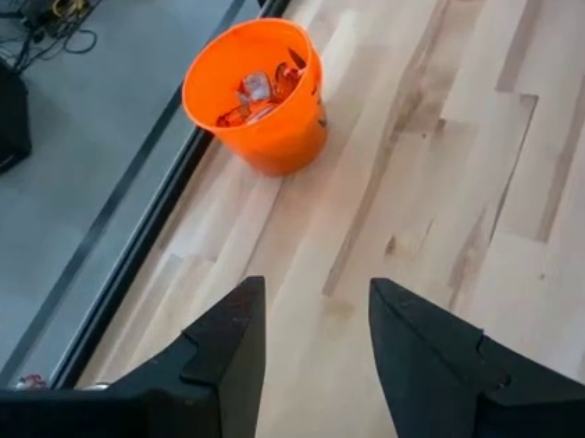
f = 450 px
For alignment with the orange bucket at (278, 142), what lateral step should the arm take? Use cm.
left by 1.1
How much approach distance remains between the fingertips and the orange bucket at (278, 142)? Use cm. Leave out the unit.
36.7
